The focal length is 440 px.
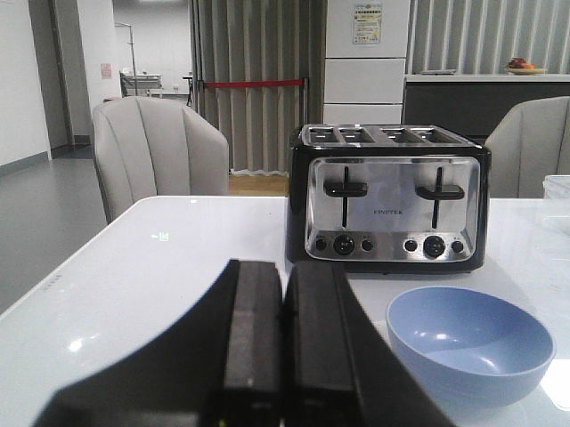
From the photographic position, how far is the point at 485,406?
1.097 ft

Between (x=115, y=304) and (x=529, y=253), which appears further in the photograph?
(x=529, y=253)

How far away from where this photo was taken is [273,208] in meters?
0.856

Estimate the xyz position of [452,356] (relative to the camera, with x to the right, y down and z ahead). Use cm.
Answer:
(15.9, 15.5, 41.8)

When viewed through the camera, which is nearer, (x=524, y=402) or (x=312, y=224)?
(x=524, y=402)

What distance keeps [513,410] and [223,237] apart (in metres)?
0.466

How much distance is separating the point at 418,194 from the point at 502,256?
20.9cm

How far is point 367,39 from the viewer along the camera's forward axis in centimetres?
317.0

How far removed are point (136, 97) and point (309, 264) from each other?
153.9 cm

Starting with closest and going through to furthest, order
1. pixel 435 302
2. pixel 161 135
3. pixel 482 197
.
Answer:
pixel 435 302, pixel 482 197, pixel 161 135

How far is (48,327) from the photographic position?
1.534 feet

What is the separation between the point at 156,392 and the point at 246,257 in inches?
22.80

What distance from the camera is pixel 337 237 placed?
0.564m

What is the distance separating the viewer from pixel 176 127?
5.178 ft

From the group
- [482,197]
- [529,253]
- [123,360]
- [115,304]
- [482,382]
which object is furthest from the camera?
[529,253]

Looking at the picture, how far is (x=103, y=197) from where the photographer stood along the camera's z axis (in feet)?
4.237

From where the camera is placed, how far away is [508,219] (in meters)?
0.800

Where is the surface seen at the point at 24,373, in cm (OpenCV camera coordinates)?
(-23.6, 16.3, 39.8)

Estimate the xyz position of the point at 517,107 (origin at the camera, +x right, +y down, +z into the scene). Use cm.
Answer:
(85.8, -32.1, 163.4)

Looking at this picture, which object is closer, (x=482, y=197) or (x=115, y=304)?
(x=115, y=304)

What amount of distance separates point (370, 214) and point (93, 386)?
514 mm

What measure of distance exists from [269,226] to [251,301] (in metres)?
0.667

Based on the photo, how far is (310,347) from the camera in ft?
0.262
